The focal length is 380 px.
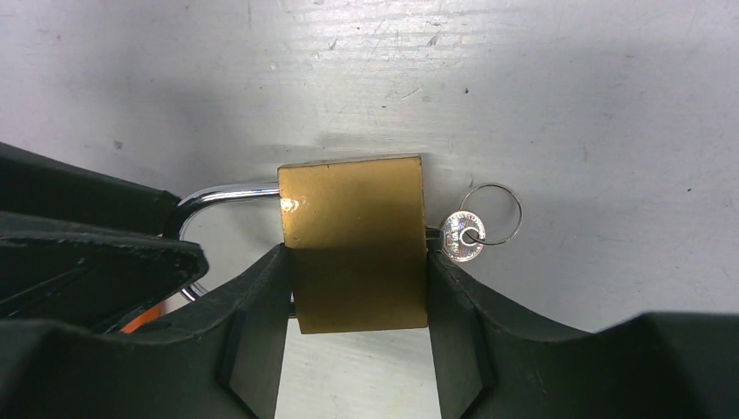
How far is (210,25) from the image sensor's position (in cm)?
14.9

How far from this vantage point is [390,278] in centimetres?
13.7

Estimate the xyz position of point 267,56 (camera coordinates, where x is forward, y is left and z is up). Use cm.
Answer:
(14.6, 3.8, 5.9)

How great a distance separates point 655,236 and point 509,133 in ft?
0.204

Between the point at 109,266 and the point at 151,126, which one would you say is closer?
the point at 109,266

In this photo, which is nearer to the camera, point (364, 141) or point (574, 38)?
point (574, 38)

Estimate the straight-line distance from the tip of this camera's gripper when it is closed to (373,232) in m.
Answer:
0.020

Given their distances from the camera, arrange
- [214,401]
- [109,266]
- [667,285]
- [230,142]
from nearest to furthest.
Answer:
[214,401]
[109,266]
[667,285]
[230,142]

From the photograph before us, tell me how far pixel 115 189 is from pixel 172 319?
0.087 meters

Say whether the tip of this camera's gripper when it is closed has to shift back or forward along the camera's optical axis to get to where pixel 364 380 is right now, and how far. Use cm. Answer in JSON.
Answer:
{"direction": "forward", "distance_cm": 3.8}

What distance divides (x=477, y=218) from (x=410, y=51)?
0.065 metres

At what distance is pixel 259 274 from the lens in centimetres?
11.0

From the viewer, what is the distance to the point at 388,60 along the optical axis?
0.135m

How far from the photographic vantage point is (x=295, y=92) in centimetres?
14.8

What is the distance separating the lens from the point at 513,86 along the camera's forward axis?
127 millimetres

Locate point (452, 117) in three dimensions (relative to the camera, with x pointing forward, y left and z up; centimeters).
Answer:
(13.5, -3.1, 3.3)

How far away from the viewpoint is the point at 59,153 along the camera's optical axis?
194 mm

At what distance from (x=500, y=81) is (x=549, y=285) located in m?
0.079

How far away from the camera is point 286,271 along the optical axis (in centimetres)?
13.1

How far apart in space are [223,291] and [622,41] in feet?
0.449

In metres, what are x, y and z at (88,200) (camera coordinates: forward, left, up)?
(0.134, 0.100, 0.003)

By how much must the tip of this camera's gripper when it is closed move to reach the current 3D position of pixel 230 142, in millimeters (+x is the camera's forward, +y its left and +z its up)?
(14, 56, 47)

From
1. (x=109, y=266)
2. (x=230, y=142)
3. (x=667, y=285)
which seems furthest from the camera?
(x=230, y=142)

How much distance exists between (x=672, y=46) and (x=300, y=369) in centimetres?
20.2

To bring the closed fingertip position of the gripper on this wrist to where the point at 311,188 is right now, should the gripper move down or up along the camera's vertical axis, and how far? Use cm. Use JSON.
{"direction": "up", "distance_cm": 2.5}

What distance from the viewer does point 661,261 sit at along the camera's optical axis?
0.433ft
